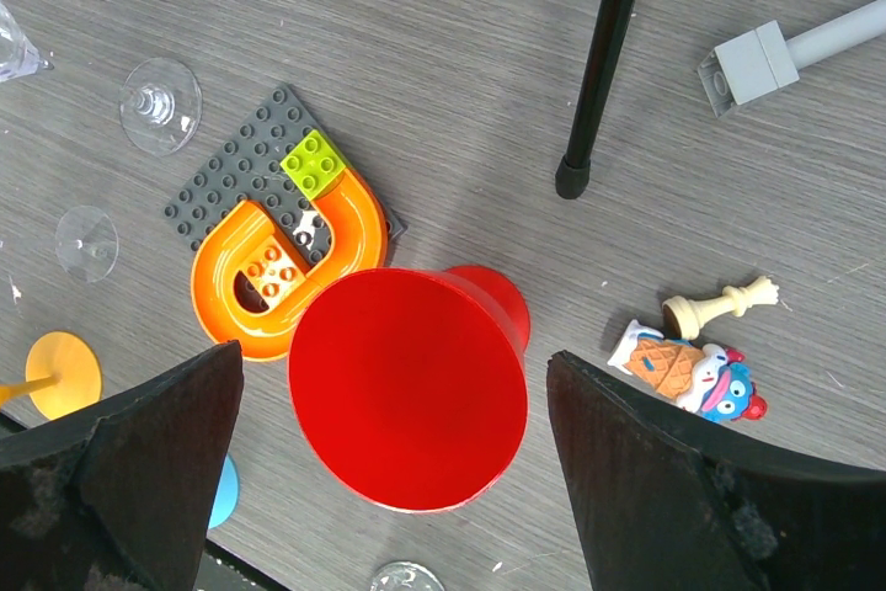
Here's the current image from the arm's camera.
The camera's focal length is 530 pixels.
Question: Give me the fingertip distance to the orange U-shaped toy at 246,246.
Answer: About 22.2 centimetres

